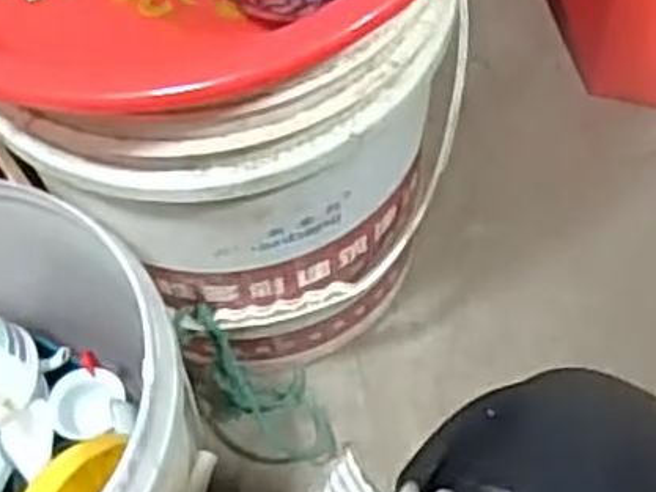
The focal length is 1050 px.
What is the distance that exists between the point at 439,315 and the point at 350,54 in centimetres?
37.3

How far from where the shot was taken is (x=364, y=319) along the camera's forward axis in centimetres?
80.8

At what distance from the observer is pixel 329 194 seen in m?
0.621

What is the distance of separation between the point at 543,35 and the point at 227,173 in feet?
1.719

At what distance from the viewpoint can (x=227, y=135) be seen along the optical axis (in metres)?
0.527

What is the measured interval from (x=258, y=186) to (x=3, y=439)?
0.275 meters

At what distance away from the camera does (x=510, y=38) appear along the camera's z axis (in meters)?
0.968

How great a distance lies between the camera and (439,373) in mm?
827

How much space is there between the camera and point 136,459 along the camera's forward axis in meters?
0.541

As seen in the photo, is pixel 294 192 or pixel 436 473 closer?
pixel 436 473

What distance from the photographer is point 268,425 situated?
0.803m

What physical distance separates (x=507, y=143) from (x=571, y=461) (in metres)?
0.611

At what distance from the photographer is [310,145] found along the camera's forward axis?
55.6 centimetres

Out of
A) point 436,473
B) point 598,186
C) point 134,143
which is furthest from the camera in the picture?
point 598,186

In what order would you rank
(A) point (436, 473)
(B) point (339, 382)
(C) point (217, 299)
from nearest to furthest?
(A) point (436, 473) < (C) point (217, 299) < (B) point (339, 382)

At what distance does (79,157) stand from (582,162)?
50.3 cm

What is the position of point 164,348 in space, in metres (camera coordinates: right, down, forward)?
(-0.090, 0.056, 0.578)

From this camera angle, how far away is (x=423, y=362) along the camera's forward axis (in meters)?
0.829

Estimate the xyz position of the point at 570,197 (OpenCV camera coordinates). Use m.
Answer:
(0.208, -0.042, 0.901)

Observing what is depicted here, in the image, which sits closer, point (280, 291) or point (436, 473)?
point (436, 473)

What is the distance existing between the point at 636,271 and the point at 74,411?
462 millimetres

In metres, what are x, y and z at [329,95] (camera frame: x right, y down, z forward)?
(0.001, -0.077, 0.530)

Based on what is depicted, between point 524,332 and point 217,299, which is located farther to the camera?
point 524,332
